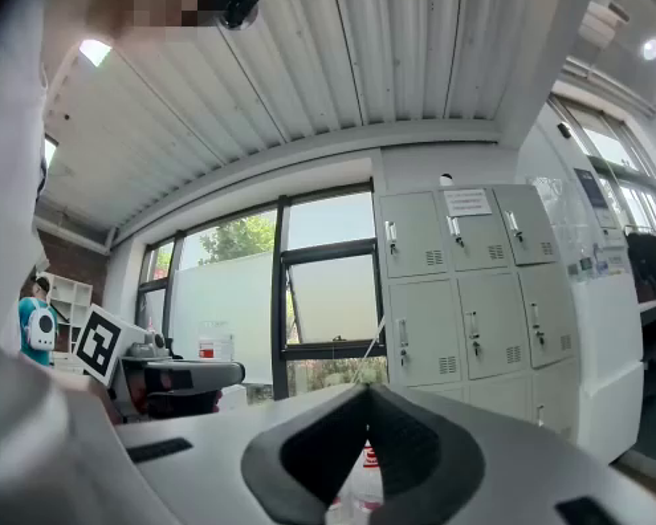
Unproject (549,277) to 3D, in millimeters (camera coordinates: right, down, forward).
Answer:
(961, 41, 555)

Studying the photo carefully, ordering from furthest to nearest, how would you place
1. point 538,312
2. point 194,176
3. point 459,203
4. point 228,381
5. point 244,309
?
point 194,176
point 244,309
point 459,203
point 538,312
point 228,381

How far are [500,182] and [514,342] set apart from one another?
1.377 m

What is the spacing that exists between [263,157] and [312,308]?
150.6 centimetres

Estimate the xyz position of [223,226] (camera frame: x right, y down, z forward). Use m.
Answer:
(-1.268, -0.448, 2.368)

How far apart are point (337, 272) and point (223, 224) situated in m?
1.571

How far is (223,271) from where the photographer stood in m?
2.157

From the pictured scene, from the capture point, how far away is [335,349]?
1454 millimetres

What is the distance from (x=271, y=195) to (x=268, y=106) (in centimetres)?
84.7

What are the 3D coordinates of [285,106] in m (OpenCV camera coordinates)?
(-0.398, -1.301, 1.500)

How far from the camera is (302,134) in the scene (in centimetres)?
175.8

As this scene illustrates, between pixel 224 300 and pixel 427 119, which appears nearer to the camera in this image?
pixel 427 119

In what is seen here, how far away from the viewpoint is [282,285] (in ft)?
5.843

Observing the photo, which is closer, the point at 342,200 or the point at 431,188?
the point at 431,188

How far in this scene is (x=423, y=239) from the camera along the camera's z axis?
81.2 centimetres

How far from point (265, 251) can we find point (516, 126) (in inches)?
100.78

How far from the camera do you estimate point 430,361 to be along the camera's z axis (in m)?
0.644

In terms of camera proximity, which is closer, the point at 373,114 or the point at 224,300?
the point at 373,114

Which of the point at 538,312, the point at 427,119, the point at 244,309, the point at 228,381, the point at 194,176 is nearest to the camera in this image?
the point at 228,381

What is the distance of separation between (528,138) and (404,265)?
2106 millimetres

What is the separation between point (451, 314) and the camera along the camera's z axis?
0.674m

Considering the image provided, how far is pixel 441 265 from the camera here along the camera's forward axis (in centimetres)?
74.9

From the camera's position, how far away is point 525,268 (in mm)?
612
